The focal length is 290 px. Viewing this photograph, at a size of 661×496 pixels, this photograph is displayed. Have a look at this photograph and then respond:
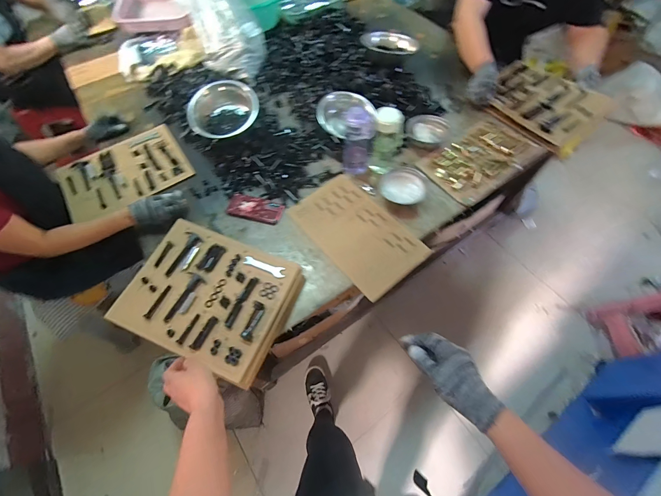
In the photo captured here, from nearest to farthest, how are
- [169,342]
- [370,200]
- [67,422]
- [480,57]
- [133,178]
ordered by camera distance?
[169,342]
[370,200]
[133,178]
[480,57]
[67,422]

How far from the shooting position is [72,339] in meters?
1.377

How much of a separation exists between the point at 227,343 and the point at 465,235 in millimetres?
1329

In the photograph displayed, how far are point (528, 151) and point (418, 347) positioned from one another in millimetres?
954

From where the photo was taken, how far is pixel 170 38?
1.451 metres

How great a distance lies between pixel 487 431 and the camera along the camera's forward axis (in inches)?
15.33

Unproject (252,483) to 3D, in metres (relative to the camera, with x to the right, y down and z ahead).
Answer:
(-0.315, 0.955, 1.184)

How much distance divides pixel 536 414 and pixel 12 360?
94.18 inches

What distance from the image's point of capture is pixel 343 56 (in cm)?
124.8

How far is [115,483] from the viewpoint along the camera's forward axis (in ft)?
4.038

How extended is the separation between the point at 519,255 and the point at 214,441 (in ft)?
6.143

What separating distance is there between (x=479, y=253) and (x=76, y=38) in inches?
96.16

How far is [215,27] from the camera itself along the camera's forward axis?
124.8 centimetres

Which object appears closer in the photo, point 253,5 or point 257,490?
point 257,490

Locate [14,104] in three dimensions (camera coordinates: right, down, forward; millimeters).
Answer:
(-1906, -863, 1759)

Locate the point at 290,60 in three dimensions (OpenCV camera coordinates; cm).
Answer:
(-17.7, -82.5, 128.6)

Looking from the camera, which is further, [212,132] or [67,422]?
[67,422]

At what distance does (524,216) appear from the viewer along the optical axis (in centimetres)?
172.5

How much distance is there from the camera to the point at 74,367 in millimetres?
1382

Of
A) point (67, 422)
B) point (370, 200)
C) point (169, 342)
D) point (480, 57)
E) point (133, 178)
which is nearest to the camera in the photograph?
point (169, 342)

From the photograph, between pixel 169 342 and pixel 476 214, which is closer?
pixel 169 342

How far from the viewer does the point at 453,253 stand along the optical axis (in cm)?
159.0

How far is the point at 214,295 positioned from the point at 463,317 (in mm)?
1280
